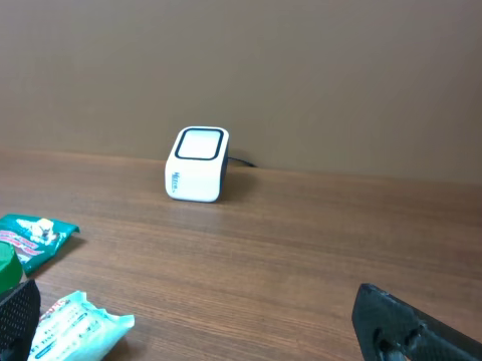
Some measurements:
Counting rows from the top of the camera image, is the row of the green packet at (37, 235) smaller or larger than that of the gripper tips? smaller
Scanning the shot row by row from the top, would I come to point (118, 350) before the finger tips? no
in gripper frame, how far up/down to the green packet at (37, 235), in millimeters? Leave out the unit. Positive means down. 172
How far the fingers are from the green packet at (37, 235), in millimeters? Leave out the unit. 392
